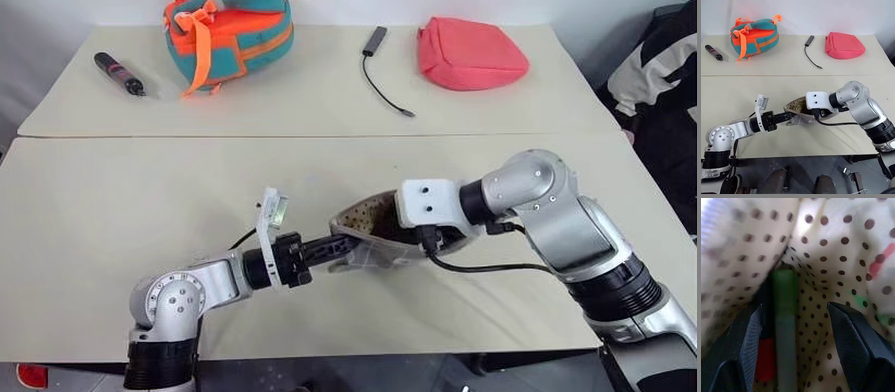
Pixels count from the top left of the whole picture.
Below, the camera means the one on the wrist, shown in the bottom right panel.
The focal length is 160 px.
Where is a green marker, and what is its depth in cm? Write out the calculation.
Pixel: (784, 319)
Endpoints: (775, 330), (795, 330)
Span in pixels = 795 − 775 = 20 px
True span ≈ 1.5 cm
Distance from the camera = focal length × true span ÷ span in pixels = 160 × 1.5 ÷ 20 = 12.0 cm
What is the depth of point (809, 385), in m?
0.114
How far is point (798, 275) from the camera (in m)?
0.127
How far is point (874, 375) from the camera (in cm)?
6.4
